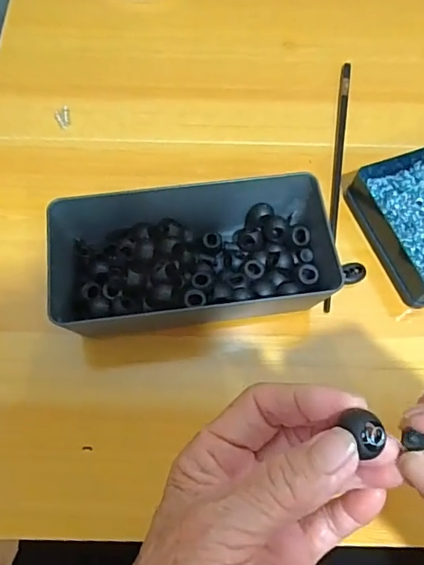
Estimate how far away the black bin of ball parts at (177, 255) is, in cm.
34.6
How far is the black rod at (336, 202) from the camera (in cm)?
39.7
